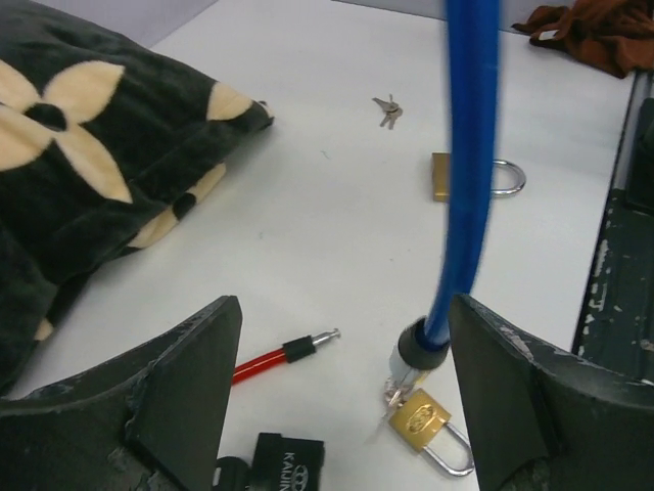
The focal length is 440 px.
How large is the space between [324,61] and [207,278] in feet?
1.294

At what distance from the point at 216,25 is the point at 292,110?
0.298m

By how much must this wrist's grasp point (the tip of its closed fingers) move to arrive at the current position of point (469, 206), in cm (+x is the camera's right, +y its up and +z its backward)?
(3.4, 3.0, 2.7)

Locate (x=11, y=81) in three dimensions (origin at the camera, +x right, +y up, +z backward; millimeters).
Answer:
(-258, 135, -373)

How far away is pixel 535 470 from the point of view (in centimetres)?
7.8

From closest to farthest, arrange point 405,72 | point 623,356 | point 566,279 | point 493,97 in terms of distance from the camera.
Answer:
point 493,97
point 623,356
point 566,279
point 405,72

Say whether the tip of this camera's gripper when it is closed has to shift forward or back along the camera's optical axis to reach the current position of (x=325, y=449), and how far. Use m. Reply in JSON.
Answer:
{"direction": "forward", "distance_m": 0.178}

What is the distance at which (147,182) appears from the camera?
0.430 meters

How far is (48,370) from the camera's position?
0.390m

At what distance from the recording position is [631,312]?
0.367 meters

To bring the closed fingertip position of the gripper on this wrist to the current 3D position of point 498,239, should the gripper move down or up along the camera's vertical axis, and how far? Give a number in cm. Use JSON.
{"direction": "up", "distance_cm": 2.5}

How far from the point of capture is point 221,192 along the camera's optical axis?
0.506 meters

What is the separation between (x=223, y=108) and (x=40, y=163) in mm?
181

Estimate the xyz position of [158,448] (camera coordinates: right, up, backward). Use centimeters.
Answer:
(-3.2, -3.9, -8.5)

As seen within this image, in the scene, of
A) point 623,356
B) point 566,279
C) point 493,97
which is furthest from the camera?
point 566,279

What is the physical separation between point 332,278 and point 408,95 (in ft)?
0.998

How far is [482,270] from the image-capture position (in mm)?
410

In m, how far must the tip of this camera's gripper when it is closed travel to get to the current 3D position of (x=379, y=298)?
0.258

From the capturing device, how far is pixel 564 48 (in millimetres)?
615

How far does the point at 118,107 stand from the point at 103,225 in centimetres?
10.8

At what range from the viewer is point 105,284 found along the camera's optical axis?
442 millimetres

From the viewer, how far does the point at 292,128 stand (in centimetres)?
56.5

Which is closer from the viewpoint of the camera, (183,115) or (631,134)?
(183,115)

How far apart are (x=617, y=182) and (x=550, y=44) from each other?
0.278m

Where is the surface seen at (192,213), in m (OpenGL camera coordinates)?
(-0.146, 0.035, -0.490)

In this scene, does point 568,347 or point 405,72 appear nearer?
point 568,347
